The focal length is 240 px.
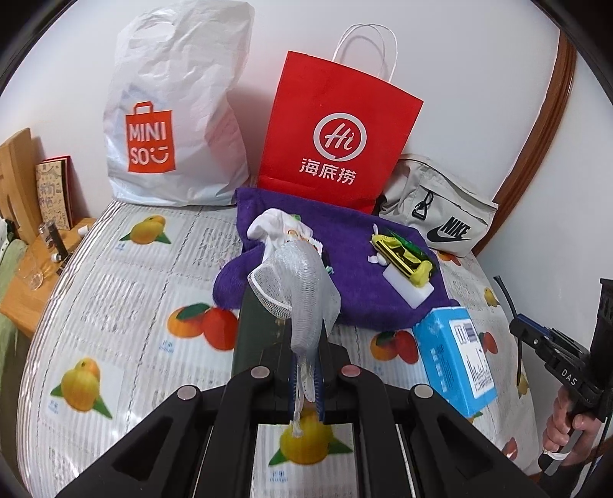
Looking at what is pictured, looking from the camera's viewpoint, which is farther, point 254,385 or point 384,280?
point 384,280

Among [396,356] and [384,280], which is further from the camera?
[384,280]

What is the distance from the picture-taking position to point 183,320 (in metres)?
0.233

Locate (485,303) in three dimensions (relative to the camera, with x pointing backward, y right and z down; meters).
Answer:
(-0.432, 0.437, 0.089)

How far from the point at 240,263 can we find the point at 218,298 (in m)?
0.047

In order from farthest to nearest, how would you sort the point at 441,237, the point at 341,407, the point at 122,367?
the point at 441,237 > the point at 122,367 > the point at 341,407

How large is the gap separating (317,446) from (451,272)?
0.459 meters

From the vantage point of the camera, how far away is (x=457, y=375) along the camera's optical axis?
0.217 m

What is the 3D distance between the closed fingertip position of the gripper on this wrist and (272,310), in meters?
0.021

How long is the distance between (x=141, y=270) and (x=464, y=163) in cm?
74.1

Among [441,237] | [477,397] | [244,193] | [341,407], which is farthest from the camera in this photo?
[441,237]

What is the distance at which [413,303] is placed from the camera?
1.101 feet

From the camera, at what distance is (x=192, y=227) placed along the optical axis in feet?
1.070

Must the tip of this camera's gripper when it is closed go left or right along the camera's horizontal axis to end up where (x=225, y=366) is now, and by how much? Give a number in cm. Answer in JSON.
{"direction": "left", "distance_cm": 7.9}

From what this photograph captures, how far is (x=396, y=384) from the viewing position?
0.829 feet

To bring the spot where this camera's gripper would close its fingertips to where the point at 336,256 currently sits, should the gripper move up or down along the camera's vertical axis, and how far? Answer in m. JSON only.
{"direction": "up", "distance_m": 0.050}

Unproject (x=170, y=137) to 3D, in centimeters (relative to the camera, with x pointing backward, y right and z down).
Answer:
(-22.9, -16.6, -16.1)

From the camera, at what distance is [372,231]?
43.3cm

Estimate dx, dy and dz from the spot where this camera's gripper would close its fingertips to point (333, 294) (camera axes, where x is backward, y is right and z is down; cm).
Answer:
(-1.8, 2.0, -1.7)

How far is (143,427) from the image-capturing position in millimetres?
43

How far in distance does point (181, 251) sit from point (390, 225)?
373 mm

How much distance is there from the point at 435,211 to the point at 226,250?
1.342ft

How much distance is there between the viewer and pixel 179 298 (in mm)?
249

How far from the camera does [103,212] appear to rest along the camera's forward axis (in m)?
0.290

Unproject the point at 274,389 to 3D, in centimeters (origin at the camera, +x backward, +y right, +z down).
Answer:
(-7.0, -0.9, 4.1)

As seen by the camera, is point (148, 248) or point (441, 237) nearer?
point (148, 248)

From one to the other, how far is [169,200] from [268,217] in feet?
0.590
